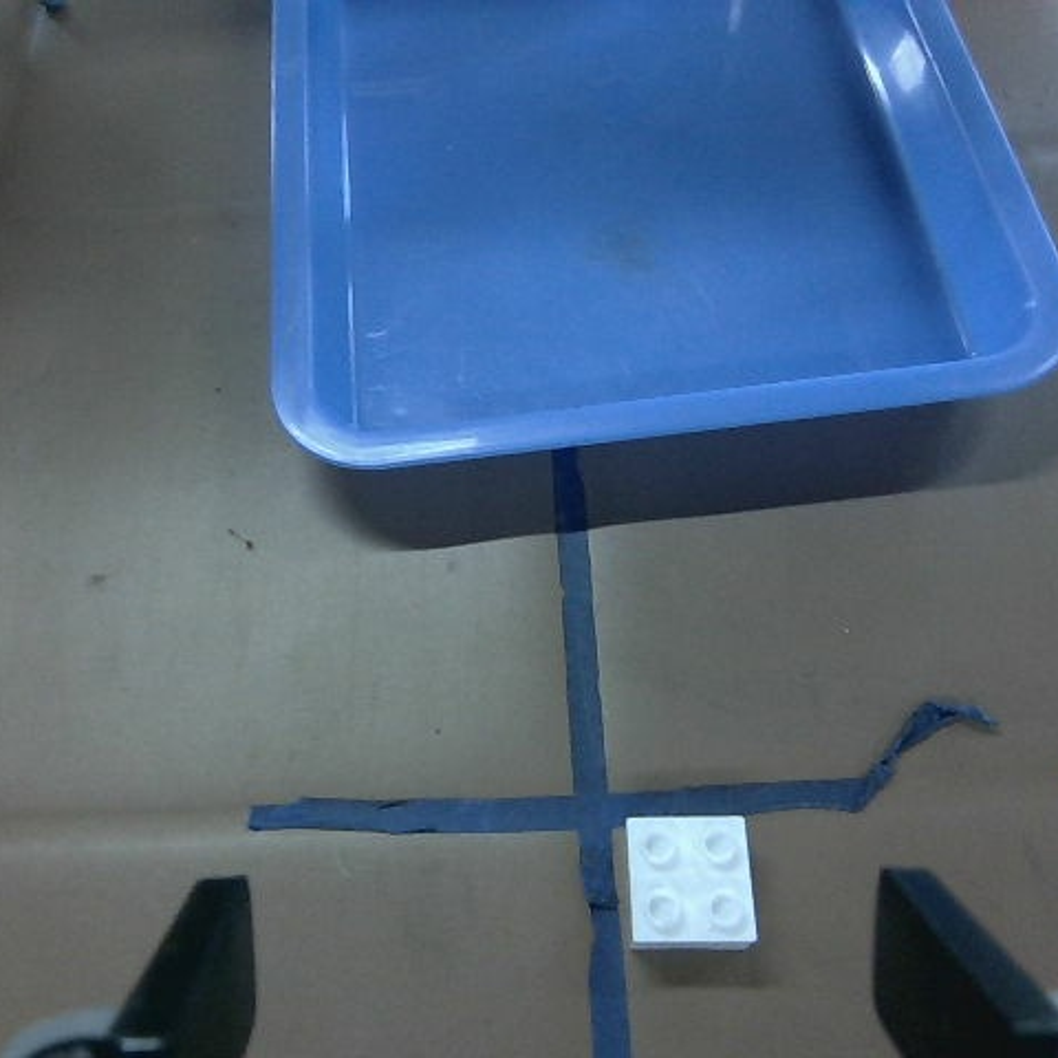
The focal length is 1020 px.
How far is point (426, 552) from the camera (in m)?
0.341
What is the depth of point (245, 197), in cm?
42.4
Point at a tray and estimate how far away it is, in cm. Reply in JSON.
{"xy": [574, 221], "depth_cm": 39.9}
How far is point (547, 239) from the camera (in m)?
0.396
